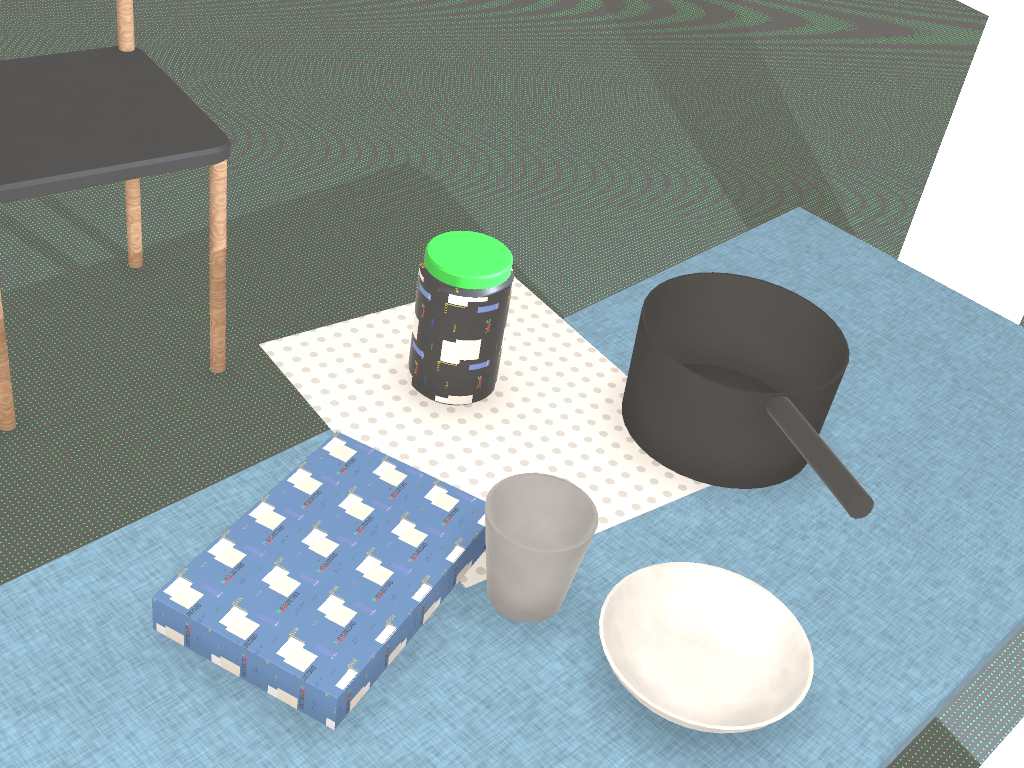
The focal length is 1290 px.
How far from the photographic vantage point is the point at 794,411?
1.124 metres

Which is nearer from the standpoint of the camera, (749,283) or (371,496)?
(371,496)

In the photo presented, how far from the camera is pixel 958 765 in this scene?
6.167ft

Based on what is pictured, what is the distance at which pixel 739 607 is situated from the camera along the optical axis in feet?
3.503

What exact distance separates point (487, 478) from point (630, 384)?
0.582ft

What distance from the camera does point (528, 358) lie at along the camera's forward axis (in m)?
1.338

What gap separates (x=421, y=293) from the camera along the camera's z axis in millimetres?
1202

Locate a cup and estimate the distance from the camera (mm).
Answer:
(539,525), 1073 mm

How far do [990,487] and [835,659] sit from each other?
320 mm

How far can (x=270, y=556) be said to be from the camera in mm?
1016

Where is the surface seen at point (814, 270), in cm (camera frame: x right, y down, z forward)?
(36.6, -13.7, 156.5)

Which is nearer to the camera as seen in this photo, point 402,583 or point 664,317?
point 402,583

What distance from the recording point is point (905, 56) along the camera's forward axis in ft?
13.518

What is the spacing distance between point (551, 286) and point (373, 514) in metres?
1.722

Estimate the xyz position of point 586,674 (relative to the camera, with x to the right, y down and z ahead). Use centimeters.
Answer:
(5.8, 22.8, 101.4)

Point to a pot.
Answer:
[744,355]

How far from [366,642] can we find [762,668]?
12.56 inches

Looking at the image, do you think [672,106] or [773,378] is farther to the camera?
[672,106]

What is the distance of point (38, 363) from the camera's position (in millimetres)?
2311
